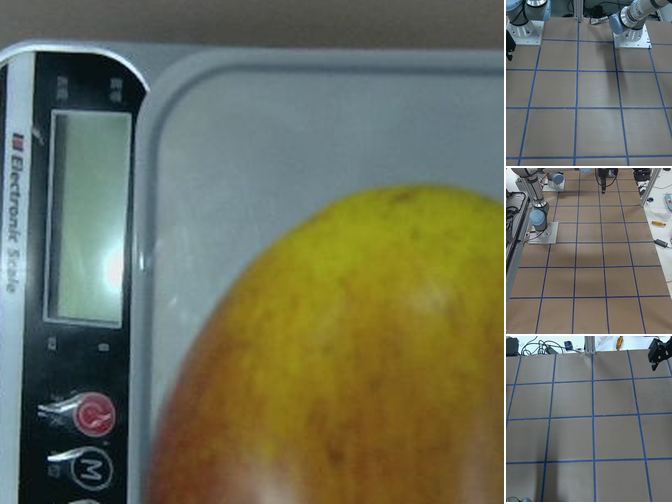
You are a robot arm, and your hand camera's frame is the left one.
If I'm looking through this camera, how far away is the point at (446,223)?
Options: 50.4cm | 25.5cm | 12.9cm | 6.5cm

12.9cm

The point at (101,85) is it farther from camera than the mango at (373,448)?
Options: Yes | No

Yes

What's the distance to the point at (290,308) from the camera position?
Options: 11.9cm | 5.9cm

11.9cm

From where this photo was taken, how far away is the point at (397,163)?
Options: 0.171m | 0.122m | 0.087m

0.171m

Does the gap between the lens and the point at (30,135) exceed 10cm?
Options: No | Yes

Yes

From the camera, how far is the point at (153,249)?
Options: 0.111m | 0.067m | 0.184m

0.184m

